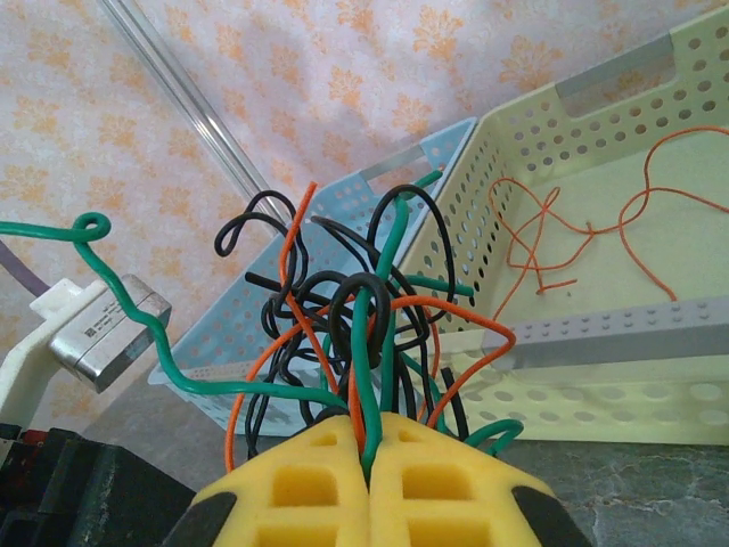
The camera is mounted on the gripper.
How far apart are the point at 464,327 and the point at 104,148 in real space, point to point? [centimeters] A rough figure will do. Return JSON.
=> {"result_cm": 59}
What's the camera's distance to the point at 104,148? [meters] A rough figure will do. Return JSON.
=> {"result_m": 0.63}
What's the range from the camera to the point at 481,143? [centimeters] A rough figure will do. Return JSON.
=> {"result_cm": 37}
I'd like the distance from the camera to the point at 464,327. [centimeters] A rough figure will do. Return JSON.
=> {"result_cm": 28}
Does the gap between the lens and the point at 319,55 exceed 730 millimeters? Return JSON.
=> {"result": false}
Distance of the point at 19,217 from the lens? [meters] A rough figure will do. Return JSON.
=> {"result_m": 0.56}
